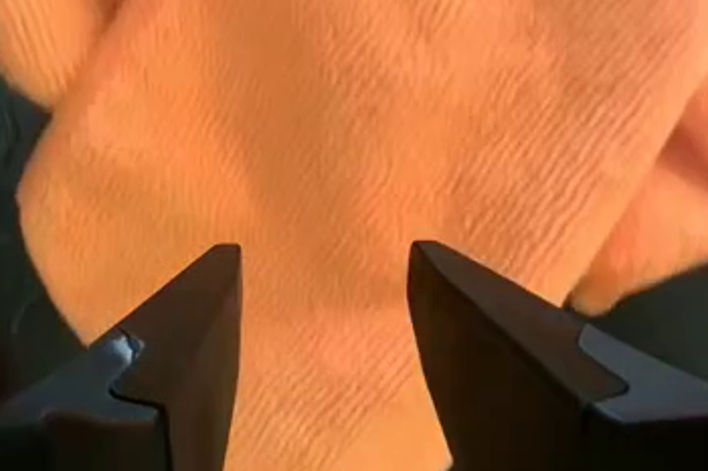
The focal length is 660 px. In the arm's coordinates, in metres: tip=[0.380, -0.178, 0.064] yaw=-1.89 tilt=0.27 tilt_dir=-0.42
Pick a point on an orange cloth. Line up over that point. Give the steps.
Orange cloth: at (518, 31)
Spot straight below the gripper: (320, 237)
Error right in the image ≈ 0.040 m
Error up in the image ≈ 0.045 m
Image right, in the arm's axes = (cos(yaw), sin(yaw)) = (cos(-1.89), sin(-1.89)) = (-0.314, -0.949)
Image up, in the arm's axes = (-sin(yaw), cos(yaw)) = (0.949, -0.314)
Move = error right × image right + error up × image up = 0.040 × (-0.314, -0.949) + 0.045 × (0.949, -0.314) = (0.030, -0.052) m
New position = tip + move = (0.380, -0.178) + (0.030, -0.052) = (0.410, -0.230) m
Distance to move = √(0.030² + (-0.052)²) = 0.060 m
Lined up already (within 0.02 m)? 0.060 ≥ 0.02, so no
